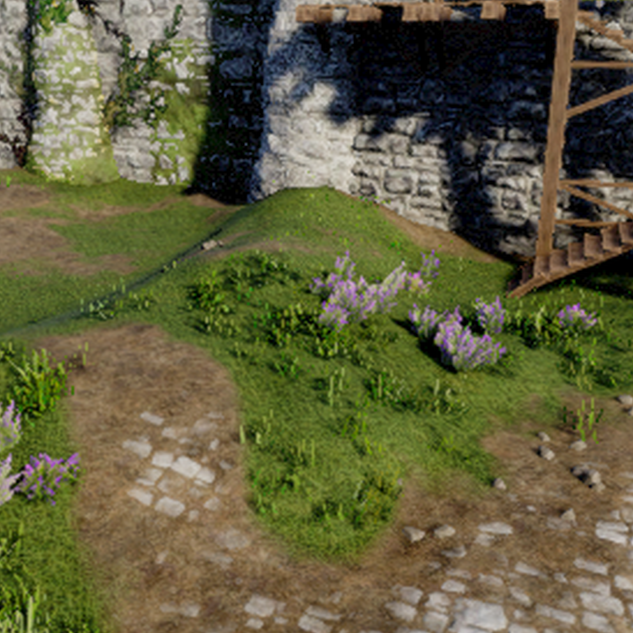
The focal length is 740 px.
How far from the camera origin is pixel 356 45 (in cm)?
1968

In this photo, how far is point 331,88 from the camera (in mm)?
19857

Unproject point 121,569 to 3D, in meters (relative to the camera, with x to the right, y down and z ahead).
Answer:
(-2.06, 2.61, 7.81)

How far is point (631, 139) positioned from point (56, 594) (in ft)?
52.8

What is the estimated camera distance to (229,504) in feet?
28.9

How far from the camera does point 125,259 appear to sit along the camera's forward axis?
19.5m

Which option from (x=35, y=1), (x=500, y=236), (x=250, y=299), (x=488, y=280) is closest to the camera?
(x=250, y=299)

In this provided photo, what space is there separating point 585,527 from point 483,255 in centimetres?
1071

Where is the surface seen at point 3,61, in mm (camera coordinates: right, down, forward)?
(-11567, -9464, 26210)

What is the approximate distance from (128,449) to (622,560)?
598 centimetres

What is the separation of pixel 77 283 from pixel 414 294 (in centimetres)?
805

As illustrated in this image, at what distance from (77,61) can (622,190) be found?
1794cm

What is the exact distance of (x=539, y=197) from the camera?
18.6m

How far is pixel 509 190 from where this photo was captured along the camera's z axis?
62.5 feet

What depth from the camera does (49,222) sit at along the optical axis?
22.0 metres

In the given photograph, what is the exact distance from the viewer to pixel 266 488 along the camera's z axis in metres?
8.95

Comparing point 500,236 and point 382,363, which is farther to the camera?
point 500,236

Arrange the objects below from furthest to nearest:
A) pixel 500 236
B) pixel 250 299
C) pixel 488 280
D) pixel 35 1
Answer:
pixel 35 1, pixel 500 236, pixel 488 280, pixel 250 299

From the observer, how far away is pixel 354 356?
12417mm

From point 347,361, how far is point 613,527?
4.59 metres

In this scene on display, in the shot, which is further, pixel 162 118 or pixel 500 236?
pixel 162 118

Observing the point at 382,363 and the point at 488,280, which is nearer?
the point at 382,363

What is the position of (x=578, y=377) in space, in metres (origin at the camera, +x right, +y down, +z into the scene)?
(4.31, 0.96, 12.52)
